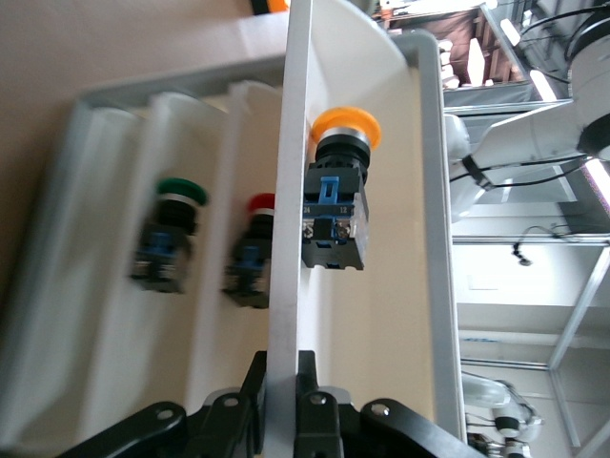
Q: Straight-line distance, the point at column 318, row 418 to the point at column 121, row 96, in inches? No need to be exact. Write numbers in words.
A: eleven inches
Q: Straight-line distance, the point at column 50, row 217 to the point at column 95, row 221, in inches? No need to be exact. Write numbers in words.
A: one inch
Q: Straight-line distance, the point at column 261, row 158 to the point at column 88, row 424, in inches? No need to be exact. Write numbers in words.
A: eight inches
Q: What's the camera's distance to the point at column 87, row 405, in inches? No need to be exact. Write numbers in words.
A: nine inches
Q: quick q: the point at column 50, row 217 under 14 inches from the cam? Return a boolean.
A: true
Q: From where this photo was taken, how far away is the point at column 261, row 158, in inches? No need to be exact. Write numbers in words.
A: eleven inches
